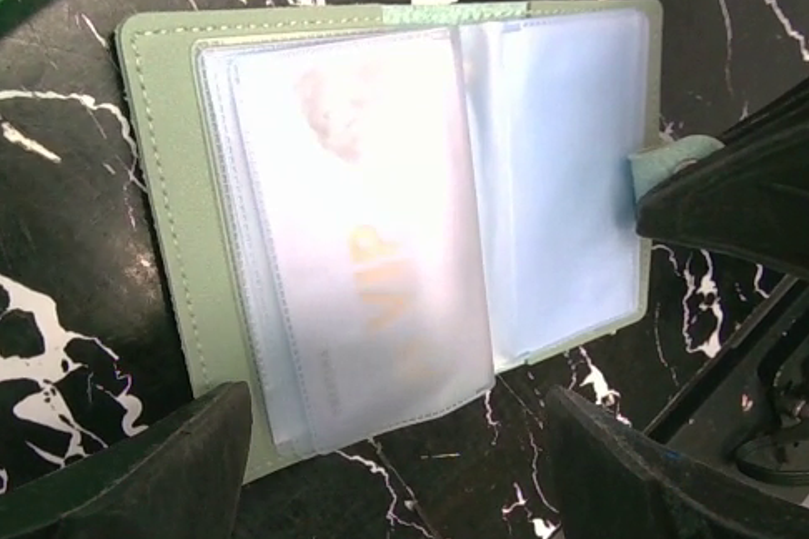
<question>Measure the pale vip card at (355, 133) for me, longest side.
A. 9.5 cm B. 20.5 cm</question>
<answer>A</answer>
